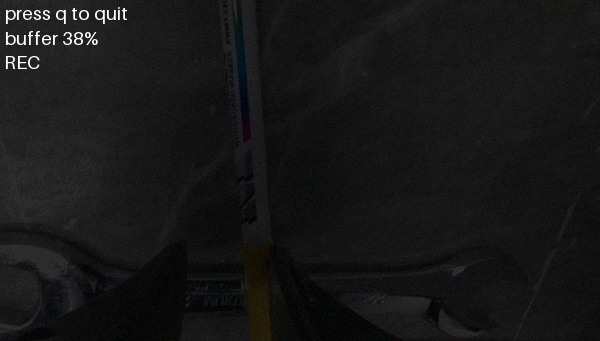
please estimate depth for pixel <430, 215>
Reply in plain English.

Somewhere near 184 mm.

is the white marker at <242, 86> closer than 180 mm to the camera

yep

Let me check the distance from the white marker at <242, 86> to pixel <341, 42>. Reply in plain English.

That's roughly 36 mm.

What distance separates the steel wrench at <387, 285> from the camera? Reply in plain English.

Estimated at 185 mm.

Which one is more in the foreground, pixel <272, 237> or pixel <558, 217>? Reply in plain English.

That would be pixel <272, 237>.

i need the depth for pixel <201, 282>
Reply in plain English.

Maybe 163 mm.

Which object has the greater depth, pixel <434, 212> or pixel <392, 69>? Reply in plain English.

Pixel <434, 212> sits farther back.

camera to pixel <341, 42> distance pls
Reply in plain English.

Somewhere near 148 mm.

